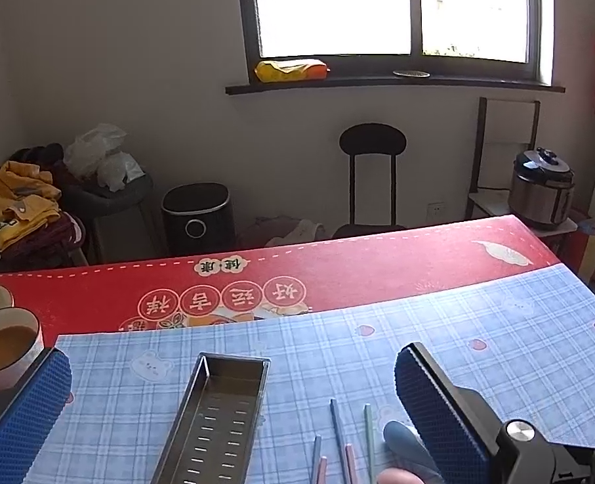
I'd like the distance from the camera to the point at (x=65, y=469). Give it in centimetres. Just the number.
38

Check whether the distance from the camera to the point at (x=279, y=112) exceeds 70 cm.
Yes.

Could you estimate how far the point at (x=344, y=83) is from the camera in centimetres? Just the number.
135

From where this photo was taken, how far away is the point at (x=446, y=94) in centimetres? Just the number.
146

Quick one: depth of the point at (x=533, y=300) in centimetres? Just the number.
64

Let me check the distance from the point at (x=533, y=300) to the point at (x=304, y=21). Give it in centimetres. Just the number.
124

how far away is the point at (x=304, y=21) from the camera in this shot
Give it in centimetres. Just the number.
137

